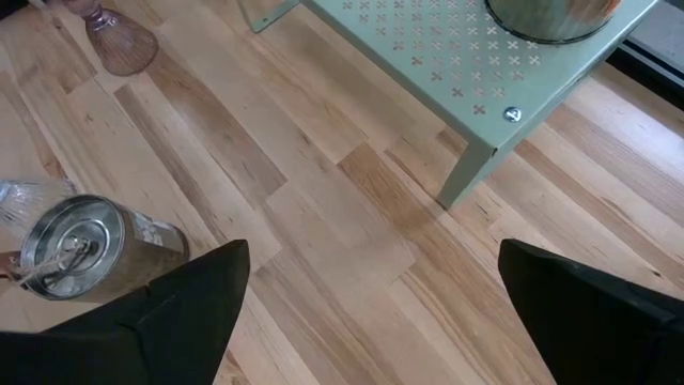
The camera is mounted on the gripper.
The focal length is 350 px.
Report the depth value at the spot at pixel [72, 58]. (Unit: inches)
It's about 16.8 in away.

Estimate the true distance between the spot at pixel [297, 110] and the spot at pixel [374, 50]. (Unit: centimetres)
The distance is about 16.8 cm.

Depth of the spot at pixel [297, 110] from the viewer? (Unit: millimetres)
I'd estimate 367 mm.

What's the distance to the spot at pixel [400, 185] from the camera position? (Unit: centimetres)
I'd estimate 32.9 cm.

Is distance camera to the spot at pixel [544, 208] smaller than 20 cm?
no

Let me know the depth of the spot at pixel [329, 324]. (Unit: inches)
Around 11.6 in.

